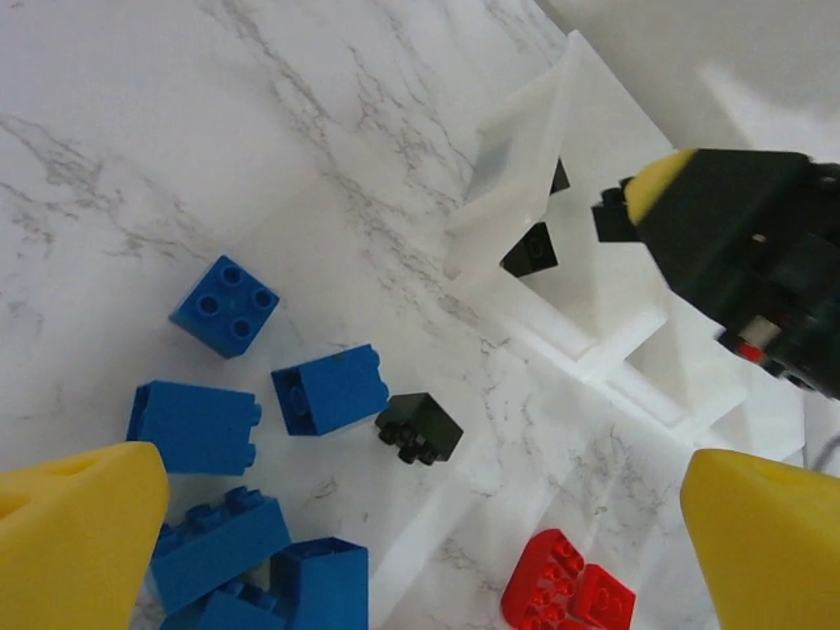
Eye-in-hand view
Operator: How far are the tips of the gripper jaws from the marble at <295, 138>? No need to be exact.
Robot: roughly 22 centimeters
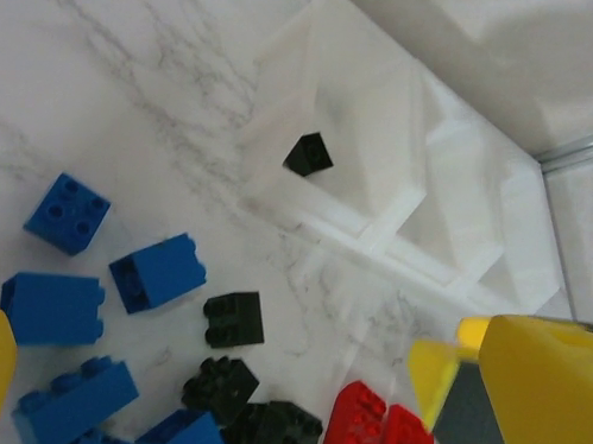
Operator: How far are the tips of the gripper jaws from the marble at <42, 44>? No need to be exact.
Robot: roughly 26 centimeters
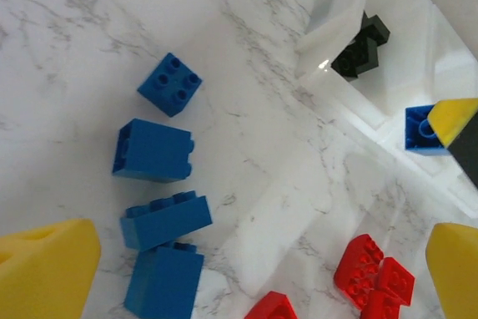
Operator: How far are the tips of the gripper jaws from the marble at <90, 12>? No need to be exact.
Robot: roughly 21 centimeters
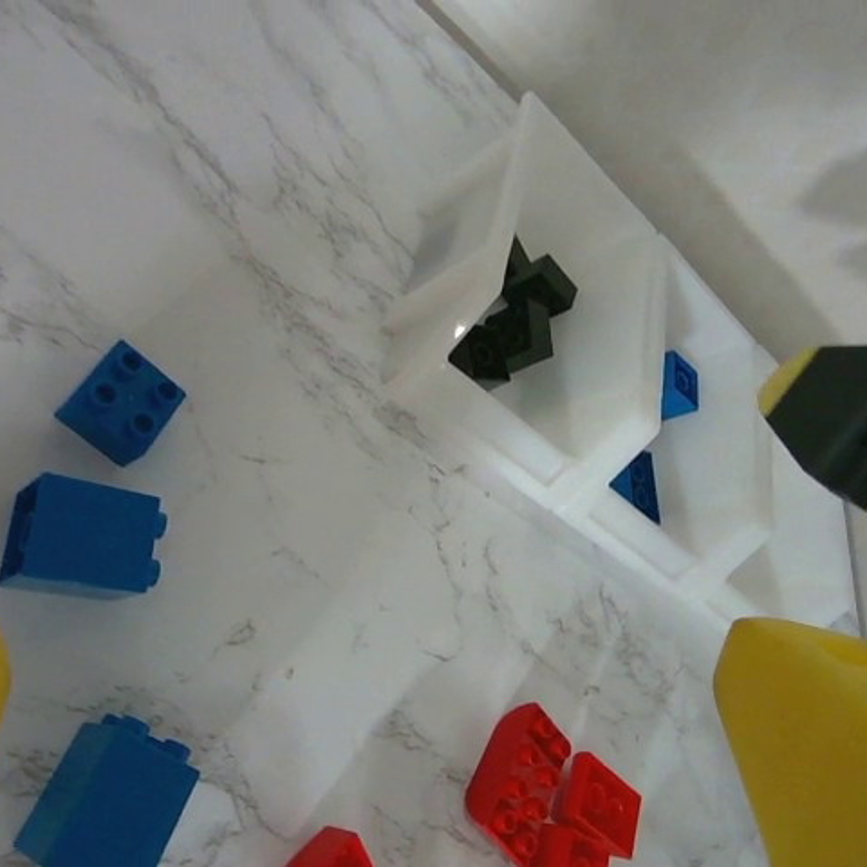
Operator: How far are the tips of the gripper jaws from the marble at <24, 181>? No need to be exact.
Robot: roughly 25 centimeters
